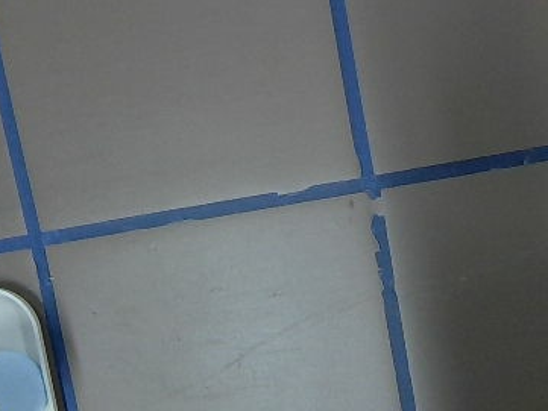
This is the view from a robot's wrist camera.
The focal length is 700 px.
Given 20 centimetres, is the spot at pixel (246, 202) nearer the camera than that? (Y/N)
N.
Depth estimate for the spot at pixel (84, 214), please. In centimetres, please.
50
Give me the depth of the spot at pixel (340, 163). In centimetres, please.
47
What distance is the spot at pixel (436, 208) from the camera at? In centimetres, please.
46
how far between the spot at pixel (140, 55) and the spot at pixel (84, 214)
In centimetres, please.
12
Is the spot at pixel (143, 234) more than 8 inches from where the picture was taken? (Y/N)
Y.
